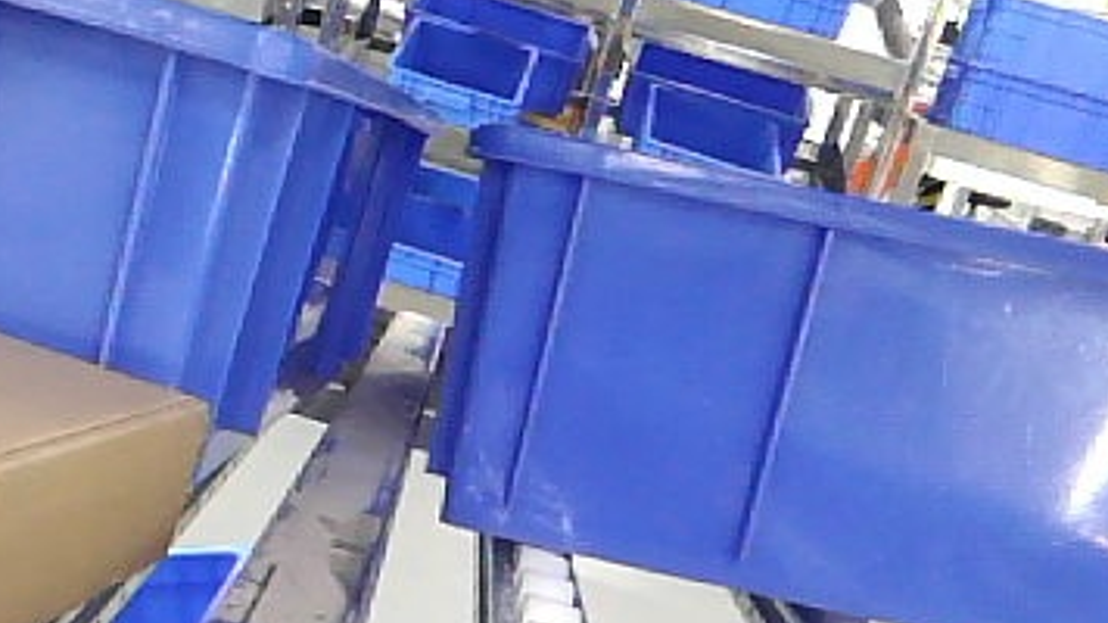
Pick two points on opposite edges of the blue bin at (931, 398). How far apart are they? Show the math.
Actual size ≈ 16.9 cm
Endpoints: (883, 614), (971, 225)
Apparent size = sqrt((971 - 883)^2 + (614 - 225)^2) = 399 px
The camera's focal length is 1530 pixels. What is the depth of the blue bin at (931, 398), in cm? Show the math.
Distance from the camera = focal length * actual size / apparent size = 1530 * 16.9 / 399 = 64.8 cm
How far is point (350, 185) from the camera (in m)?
0.676
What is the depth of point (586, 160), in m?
0.621
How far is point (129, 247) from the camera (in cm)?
50.9
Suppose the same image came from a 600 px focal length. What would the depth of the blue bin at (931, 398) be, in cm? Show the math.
Distance from the camera = focal length * actual size / apparent size = 600 * 16.9 / 399 = 25.4 cm
